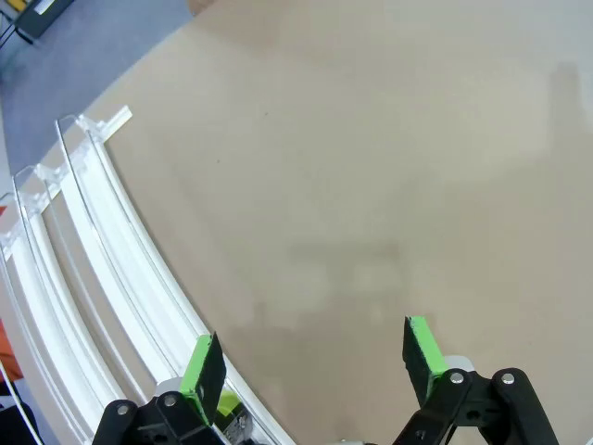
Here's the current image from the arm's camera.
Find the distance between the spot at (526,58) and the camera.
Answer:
About 24.1 centimetres.
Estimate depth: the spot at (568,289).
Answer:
About 21.0 centimetres.
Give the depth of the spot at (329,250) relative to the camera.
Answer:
About 24.6 centimetres.
